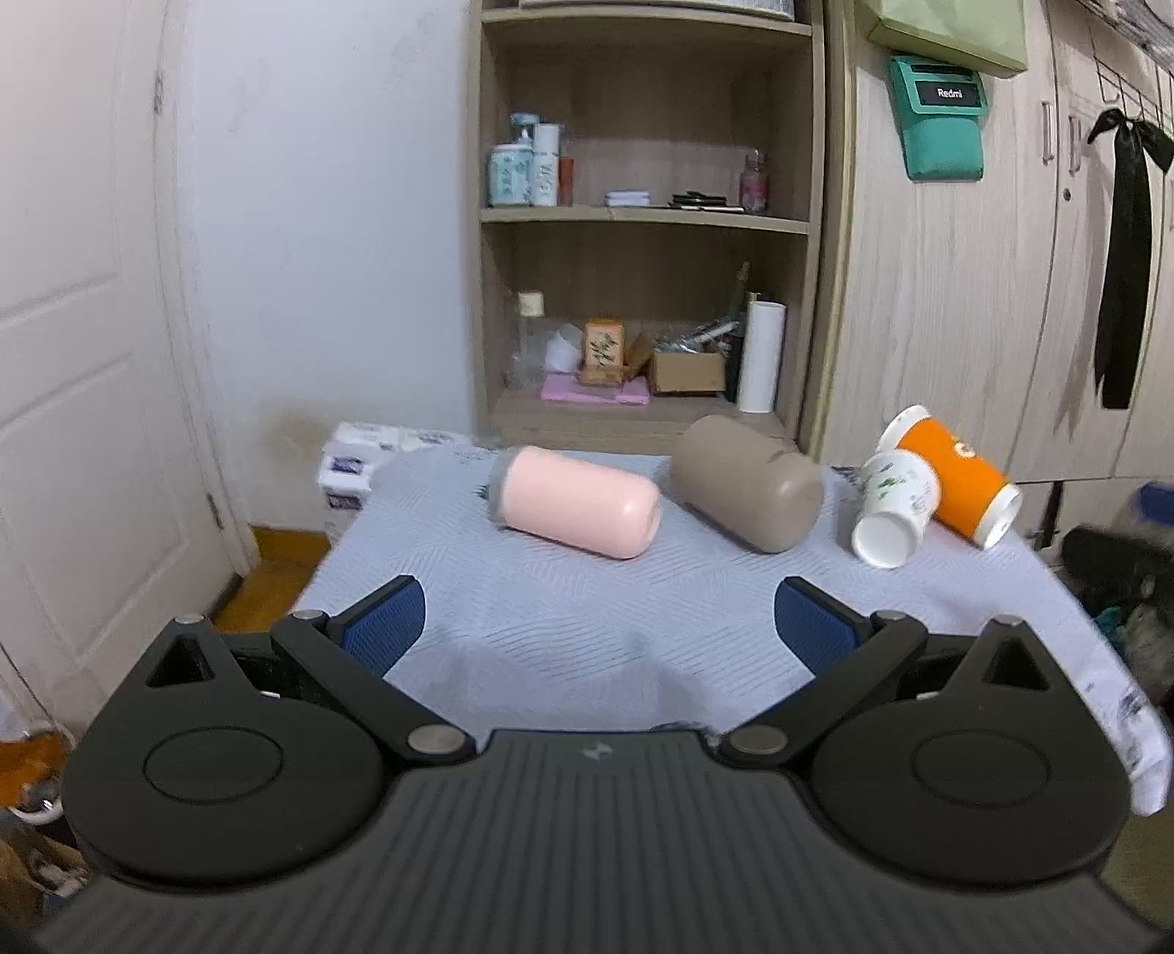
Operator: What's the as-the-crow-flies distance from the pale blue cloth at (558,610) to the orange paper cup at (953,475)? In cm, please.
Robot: 34.6 centimeters
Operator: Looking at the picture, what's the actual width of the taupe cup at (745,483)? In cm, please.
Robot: 7.6 centimeters
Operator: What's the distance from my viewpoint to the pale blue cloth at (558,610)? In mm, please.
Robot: 335 millimeters
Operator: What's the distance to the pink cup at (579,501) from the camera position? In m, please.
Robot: 0.370 meters
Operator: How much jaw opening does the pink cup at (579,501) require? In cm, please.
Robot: 6.2 centimeters
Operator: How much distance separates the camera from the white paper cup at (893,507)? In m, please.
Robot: 0.354 meters
